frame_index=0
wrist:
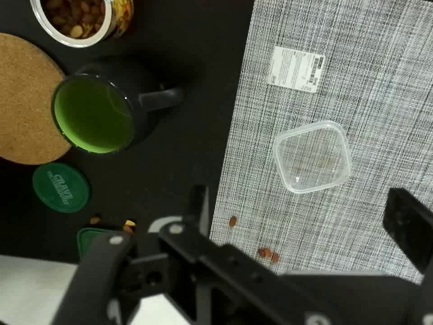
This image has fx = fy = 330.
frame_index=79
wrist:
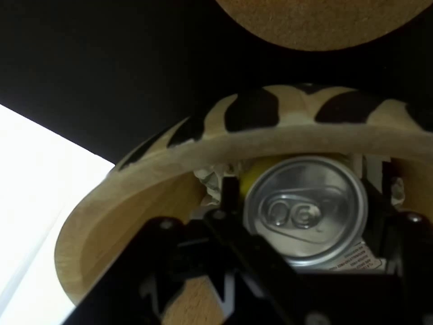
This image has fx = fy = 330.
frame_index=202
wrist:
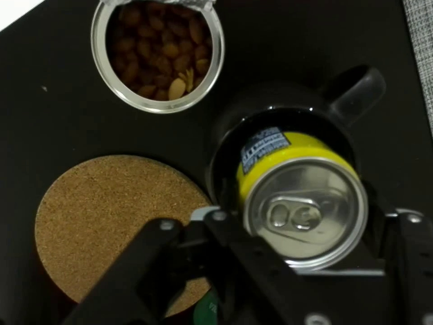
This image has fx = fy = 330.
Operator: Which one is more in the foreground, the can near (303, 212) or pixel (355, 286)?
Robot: Pixel (355, 286).
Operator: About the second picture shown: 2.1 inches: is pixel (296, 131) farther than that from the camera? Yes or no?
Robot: Yes.
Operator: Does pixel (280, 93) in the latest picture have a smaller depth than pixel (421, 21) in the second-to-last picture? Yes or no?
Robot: Yes.
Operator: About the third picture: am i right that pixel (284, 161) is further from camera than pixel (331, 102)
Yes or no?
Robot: No.
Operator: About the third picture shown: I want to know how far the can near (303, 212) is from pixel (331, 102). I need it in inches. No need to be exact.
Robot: 3 inches.
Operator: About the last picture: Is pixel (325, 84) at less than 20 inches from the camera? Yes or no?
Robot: Yes.
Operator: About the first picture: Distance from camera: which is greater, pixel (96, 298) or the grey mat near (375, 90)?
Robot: The grey mat near (375, 90).
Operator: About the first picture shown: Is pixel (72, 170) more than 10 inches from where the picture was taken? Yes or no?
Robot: Yes.
